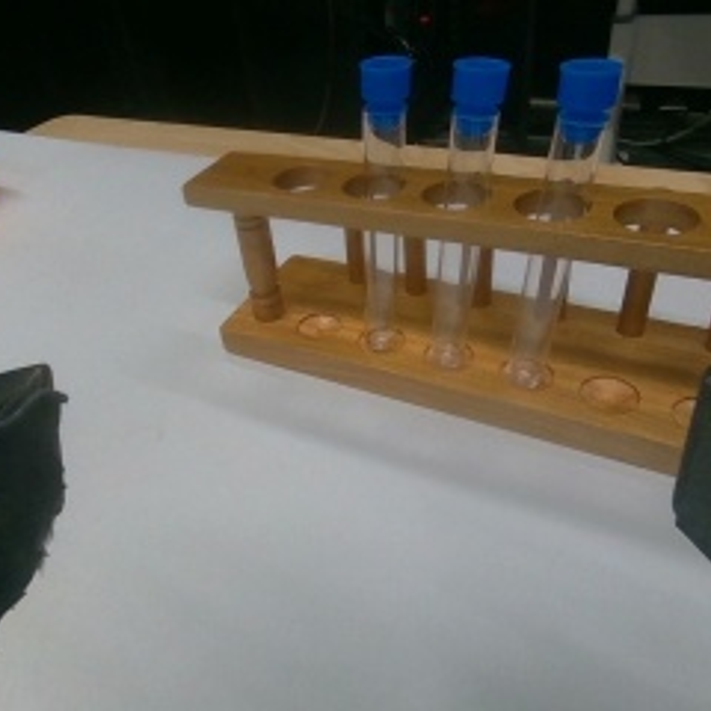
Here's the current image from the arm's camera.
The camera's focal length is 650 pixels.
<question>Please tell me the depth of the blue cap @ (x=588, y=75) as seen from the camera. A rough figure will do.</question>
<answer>17 centimetres</answer>
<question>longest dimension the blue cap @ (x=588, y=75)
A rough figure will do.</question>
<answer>2 centimetres</answer>
